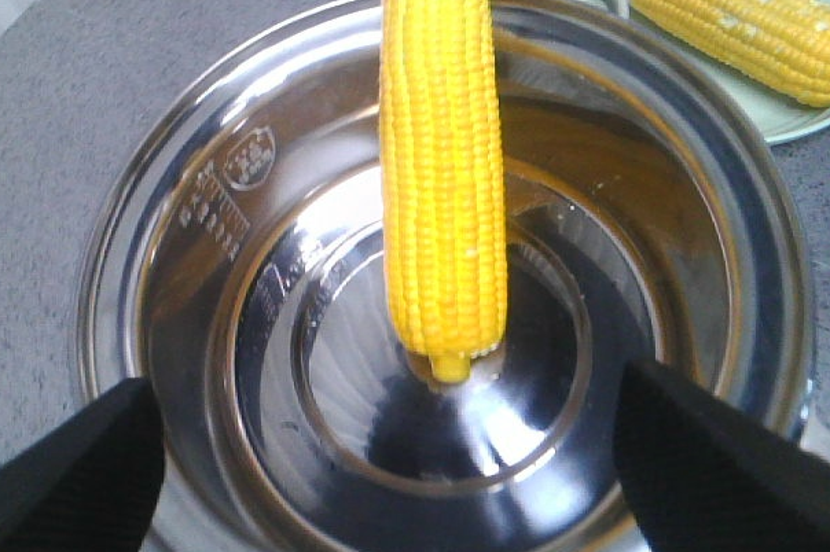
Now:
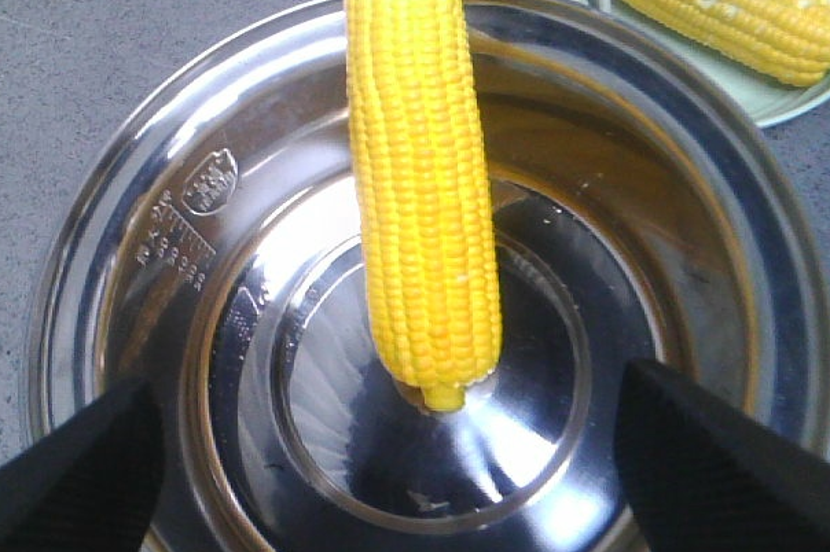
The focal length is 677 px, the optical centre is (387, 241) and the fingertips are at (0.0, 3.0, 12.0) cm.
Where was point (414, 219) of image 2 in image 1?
[431, 194]
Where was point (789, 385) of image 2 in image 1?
[764, 356]
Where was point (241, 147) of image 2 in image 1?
[280, 127]
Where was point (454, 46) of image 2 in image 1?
[478, 38]
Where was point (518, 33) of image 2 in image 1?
[541, 34]
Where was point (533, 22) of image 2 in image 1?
[555, 24]
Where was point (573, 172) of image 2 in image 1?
[589, 172]
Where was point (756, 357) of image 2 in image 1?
[737, 332]
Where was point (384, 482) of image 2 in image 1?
[389, 446]
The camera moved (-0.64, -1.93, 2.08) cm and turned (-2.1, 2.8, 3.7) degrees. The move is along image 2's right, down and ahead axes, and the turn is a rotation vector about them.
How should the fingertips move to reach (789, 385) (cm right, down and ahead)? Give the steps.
Match in image 1: (764, 356)
Lens distortion: small
With the camera's turn undone = (764, 356) rotated by (2.1, -2.8, -3.7) degrees = (726, 305)
Disparity in y = 305 - 385 = -80 px
Pixels from centre = 305 - 241 = 64 px
Depth = (focal length * move down - pixels from centre * move ahead) / disparity = (677 * (-1.93) - 64 * 2.08) / (-80) = (-1306.61 - 133.12) / (-80) = -1439.73 / (-80) = 18.0 cm
Right of the camera = (x - centre x) * depth / focal length = (789 - 387) * 18.0 / 677 = 10.7 cm
Down from the camera = (y - centre y) * depth / focal length = (385 - 241) * 18.0 / 677 = 3.8 cm
From the fingertips = (right, down, depth) - fingertips = (10.7, 3.8, 18.0) - (0.0, 3.0, 12.0) = (10.7, 0.8, 6.0) cm
If I closed now, would that point be between the fingertips? no
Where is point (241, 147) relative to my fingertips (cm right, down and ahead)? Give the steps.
Match in image 1: (280, 127)
Lens distortion: small
With the camera's turn undone = (280, 127) rotated by (2.1, -2.8, -3.7) degrees = (237, 109)
Disparity in y = 109 - 147 = -38 px
Pixels from centre = 109 - 241 = -132 px
Depth = (focal length * move down - pixels from centre * move ahead) / disparity = (677 * (-1.93) - (-132) * 2.08) / (-38) = (-1306.61 - (-274.56)) / (-38) = -1032.05 / (-38) = 27.2 cm
Right of the camera = (x - centre x) * depth / focal length = (241 - 387) * 27.2 / 677 = -5.9 cm
Down from the camera = (y - centre y) * depth / focal length = (147 - 241) * 27.2 / 677 = -3.8 cm
From the fingertips = (right, down, depth) - fingertips = (-5.9, -3.8, 27.2) - (0.0, 3.0, 12.0) = (-5.9, -6.8, 15.2) cm
If I closed now, would that point be between the fingertips? no
